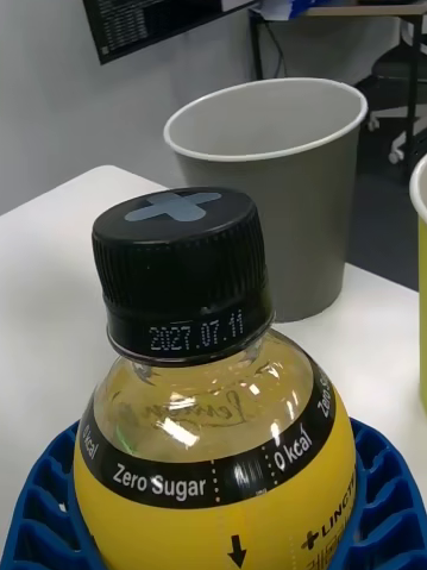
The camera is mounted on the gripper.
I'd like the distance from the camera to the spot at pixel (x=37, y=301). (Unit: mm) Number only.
684
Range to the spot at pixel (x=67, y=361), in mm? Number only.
580
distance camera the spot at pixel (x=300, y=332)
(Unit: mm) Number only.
545
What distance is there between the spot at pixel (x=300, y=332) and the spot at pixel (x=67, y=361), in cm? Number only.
28.6
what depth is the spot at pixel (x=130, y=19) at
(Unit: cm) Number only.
144.5
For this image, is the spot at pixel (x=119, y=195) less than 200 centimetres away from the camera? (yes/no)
Yes.
